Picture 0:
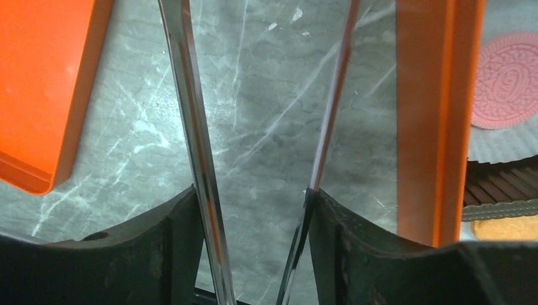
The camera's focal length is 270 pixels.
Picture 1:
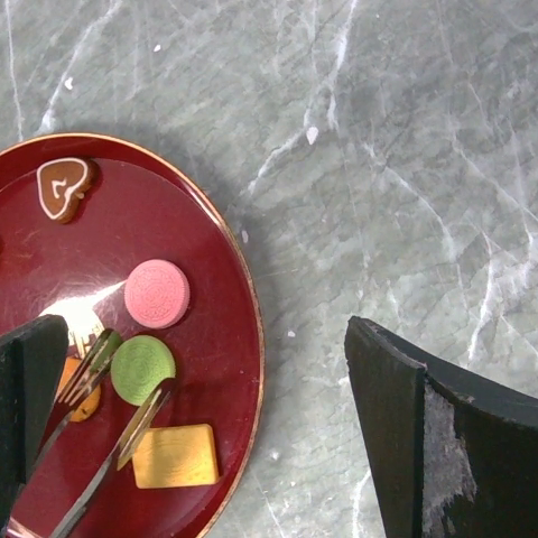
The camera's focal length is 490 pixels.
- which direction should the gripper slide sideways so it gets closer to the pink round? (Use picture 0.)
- Right
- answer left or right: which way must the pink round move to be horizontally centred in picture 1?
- Right
